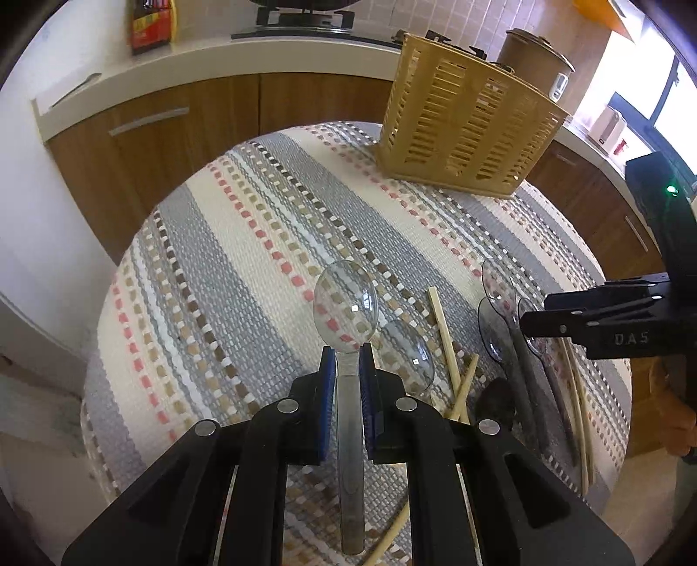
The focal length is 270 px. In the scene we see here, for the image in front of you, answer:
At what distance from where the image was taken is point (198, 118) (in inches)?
11.55

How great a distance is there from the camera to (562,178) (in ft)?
1.968

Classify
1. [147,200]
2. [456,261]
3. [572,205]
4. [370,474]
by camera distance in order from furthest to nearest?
[572,205], [147,200], [456,261], [370,474]

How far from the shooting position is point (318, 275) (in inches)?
7.26

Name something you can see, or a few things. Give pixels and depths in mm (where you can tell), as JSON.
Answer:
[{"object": "tan slotted utensil basket", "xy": [465, 116], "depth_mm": 188}, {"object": "striped woven mat", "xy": [244, 243], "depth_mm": 188}, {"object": "clear plastic spoon", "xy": [346, 304]}, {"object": "black spoon", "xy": [497, 397], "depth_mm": 144}, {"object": "brown canister", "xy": [534, 52]}]

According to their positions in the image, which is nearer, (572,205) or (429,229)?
(429,229)

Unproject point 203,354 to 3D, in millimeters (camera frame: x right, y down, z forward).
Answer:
(-88, 40, 144)

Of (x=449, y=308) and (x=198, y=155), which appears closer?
(x=449, y=308)

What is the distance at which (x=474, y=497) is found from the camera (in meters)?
0.052

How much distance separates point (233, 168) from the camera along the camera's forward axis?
0.745ft

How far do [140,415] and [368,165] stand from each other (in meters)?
0.294

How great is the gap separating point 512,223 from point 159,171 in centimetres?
53.1

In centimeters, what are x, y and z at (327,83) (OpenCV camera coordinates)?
(-3.0, -29.7, 30.4)

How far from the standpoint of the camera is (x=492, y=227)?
0.247 metres

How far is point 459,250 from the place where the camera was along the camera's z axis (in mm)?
221

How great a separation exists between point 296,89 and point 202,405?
0.399 meters

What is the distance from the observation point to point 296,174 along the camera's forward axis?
0.770 feet

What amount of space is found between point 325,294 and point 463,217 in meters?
0.165
